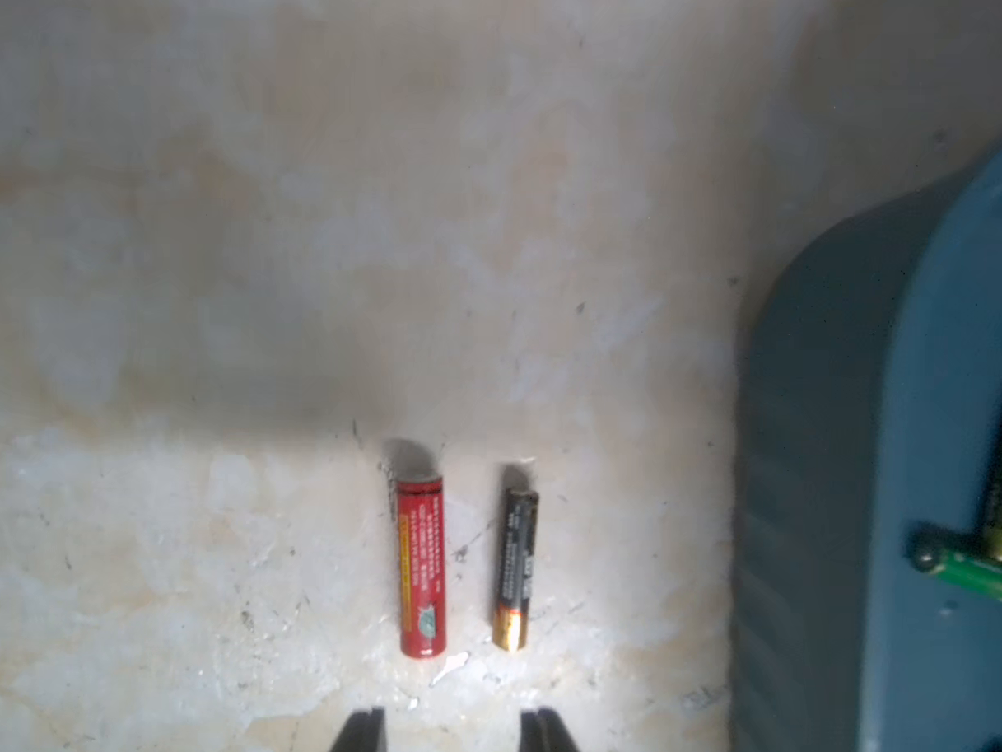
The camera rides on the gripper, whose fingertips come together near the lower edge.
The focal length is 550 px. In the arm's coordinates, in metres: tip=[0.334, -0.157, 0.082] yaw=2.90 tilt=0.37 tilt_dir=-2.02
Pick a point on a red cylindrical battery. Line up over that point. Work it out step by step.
Red cylindrical battery: pixel (417, 495)
Spot straight below the gripper: (450, 593)
Offset right in the image ≈ -0.009 m
Offset up in the image ≈ 0.028 m
Image right, in the arm's axes = (cos(yaw), sin(yaw)) = (cos(2.90), sin(2.90)) = (-0.971, 0.239)
Image up, in the arm's axes = (-sin(yaw), cos(yaw)) = (-0.239, -0.971)
Move = offset right · image right + offset up · image up = -0.009 · (-0.971, 0.239) + 0.028 · (-0.239, -0.971) = (0.002, -0.029) m
Goal = tip + move = (0.334, -0.157) + (0.002, -0.029) = (0.336, -0.186) m
Distance to move = √(0.002² + (-0.029)²) = 0.029 m
Already lined up (within 0.02 m)? 0.029 ≥ 0.02, so no
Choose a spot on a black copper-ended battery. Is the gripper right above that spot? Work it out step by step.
Black copper-ended battery: pixel (511, 622)
Spot straight below the gripper: (450, 593)
Offset right in the image ≈ 0.016 m
Offset up in the image ≈ -0.008 m
Image right, in the arm's axes = (cos(yaw), sin(yaw)) = (cos(2.90), sin(2.90)) = (-0.971, 0.239)
Image up, in the arm's axes = (-sin(yaw), cos(yaw)) = (-0.239, -0.971)
Move = offset right · image right + offset up · image up = 0.016 · (-0.971, 0.239) + (-0.008) · (-0.239, -0.971) = (-0.014, 0.012) m
Goal = tip + move = (0.334, -0.157) + (-0.014, 0.012) = (0.320, -0.145) m
Distance to move = √((-0.014)² + 0.012²) = 0.018 m
Lined up (within 0.02 m)? 0.018 < 0.02, so yes
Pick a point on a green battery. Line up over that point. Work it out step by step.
Green battery: pixel (939, 557)
Spot straight below the gripper: (450, 593)
Offset right in the image ≈ 0.141 m
Offset up in the image ≈ 0.008 m
Image right, in the arm's axes = (cos(yaw), sin(yaw)) = (cos(2.90), sin(2.90)) = (-0.971, 0.239)
Image up, in the arm's axes = (-sin(yaw), cos(yaw)) = (-0.239, -0.971)
Move = offset right · image right + offset up · image up = 0.141 · (-0.971, 0.239) + 0.008 · (-0.239, -0.971) = (-0.139, 0.026) m
Goal = tip + move = (0.334, -0.157) + (-0.139, 0.026) = (0.195, -0.131) m
Distance to move = √((-0.139)² + 0.026²) = 0.141 m
Already lined up (within 0.02 m)? 0.141 ≥ 0.02, so no
